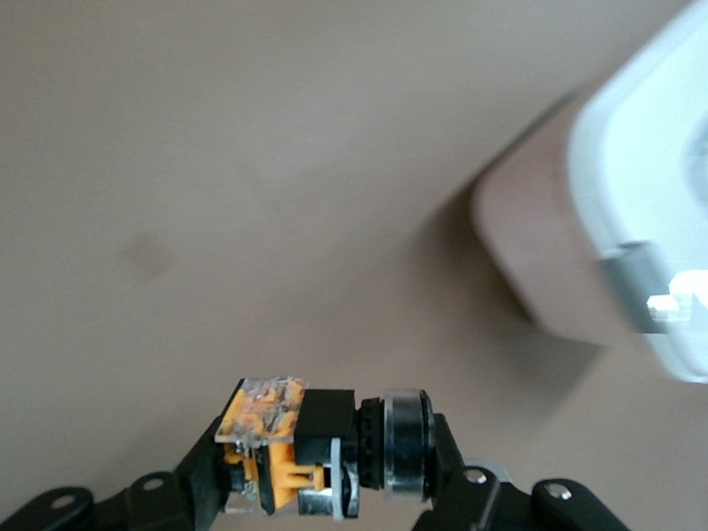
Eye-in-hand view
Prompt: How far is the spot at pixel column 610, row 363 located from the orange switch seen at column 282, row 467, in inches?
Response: 19.2in

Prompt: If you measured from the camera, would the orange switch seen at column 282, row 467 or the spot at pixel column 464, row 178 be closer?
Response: the orange switch seen at column 282, row 467

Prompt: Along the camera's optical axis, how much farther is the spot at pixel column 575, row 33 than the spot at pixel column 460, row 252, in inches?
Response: 3.5in

